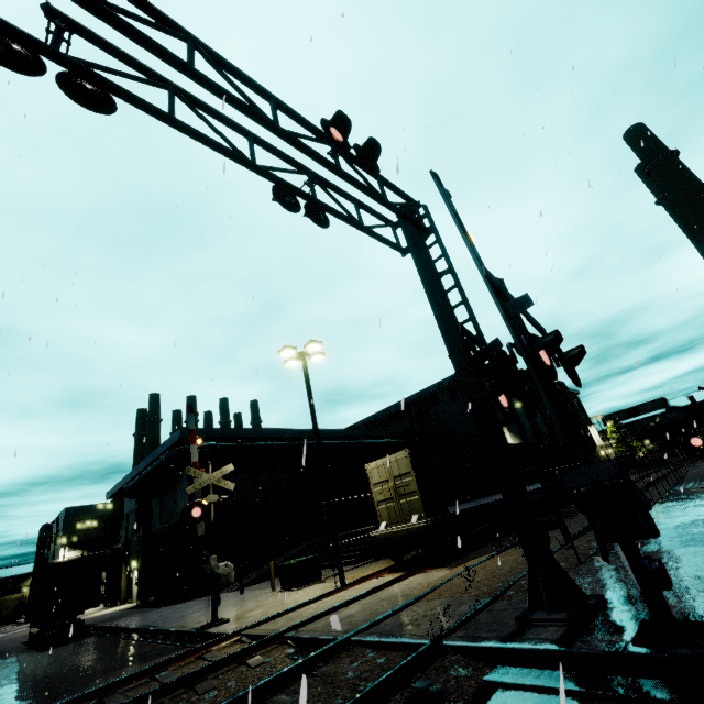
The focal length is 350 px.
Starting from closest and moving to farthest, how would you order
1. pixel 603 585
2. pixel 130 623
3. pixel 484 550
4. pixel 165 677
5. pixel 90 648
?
pixel 603 585 → pixel 165 677 → pixel 484 550 → pixel 90 648 → pixel 130 623

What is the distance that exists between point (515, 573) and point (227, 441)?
79.4ft

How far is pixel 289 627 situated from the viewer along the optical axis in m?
8.29

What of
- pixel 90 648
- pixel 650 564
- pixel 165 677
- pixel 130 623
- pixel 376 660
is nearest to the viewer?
pixel 650 564

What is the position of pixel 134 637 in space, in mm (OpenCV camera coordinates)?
(-8747, 11493, 14172)

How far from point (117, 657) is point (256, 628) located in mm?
6164

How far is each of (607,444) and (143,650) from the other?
79.0 meters

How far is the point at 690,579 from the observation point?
5.64 meters

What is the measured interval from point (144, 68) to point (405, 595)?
12.2 meters

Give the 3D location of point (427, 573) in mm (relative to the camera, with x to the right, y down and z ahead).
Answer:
(2452, 7212, 11453)

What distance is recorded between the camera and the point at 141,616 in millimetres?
18953

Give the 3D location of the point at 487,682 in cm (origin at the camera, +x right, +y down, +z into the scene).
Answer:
(173, 421, 449)

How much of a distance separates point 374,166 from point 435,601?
9.44 meters

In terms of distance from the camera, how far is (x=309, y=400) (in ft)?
53.1

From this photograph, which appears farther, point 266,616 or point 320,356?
point 320,356

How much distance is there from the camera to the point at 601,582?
6.52m

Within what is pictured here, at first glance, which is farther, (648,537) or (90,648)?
(90,648)

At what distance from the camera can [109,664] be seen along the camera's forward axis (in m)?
10.8

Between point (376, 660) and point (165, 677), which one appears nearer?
point (376, 660)

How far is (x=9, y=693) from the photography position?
10.3 m

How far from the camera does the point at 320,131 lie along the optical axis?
22.3 ft

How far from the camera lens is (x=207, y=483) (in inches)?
513

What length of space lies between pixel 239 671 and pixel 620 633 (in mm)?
6789
